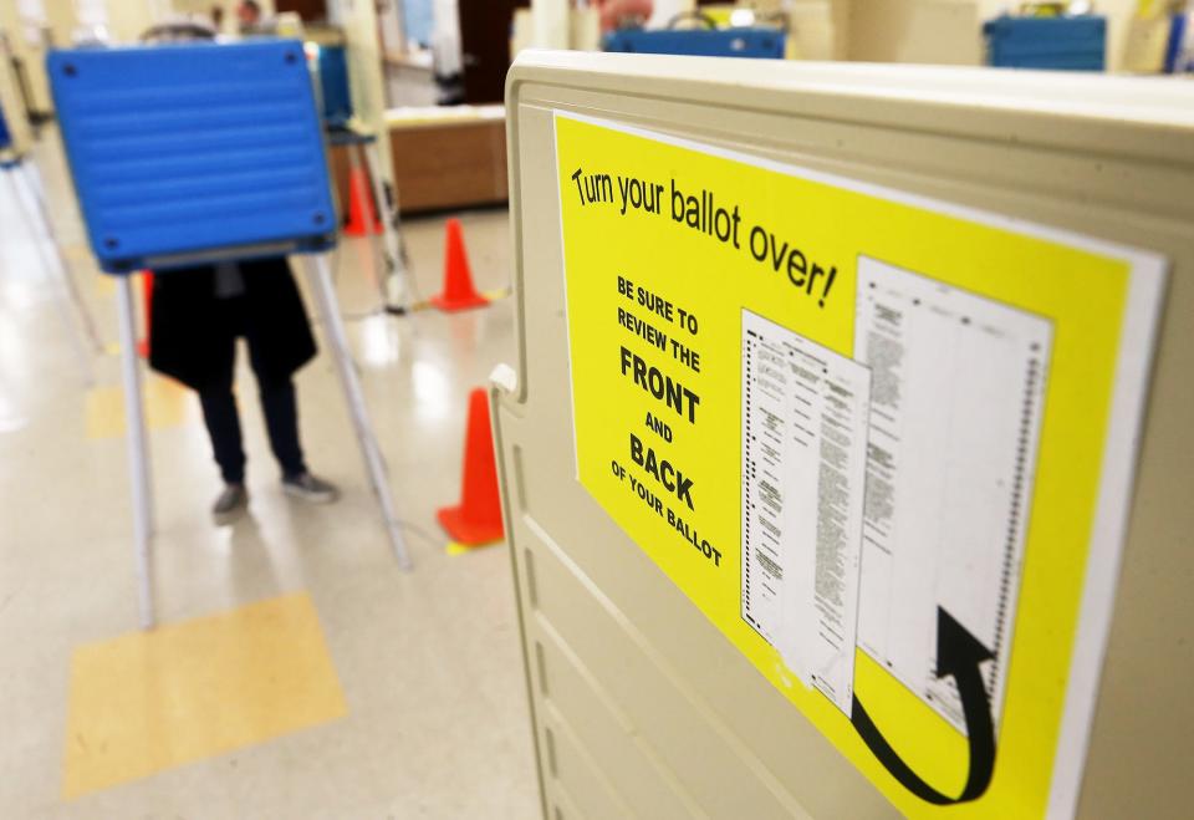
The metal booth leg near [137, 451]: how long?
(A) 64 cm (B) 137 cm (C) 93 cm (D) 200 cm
(C)
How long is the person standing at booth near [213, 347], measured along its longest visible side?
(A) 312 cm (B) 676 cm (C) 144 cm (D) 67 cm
(C)
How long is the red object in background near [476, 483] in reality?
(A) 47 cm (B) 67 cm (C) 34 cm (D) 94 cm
(A)
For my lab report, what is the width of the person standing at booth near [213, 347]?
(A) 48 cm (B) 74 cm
(A)
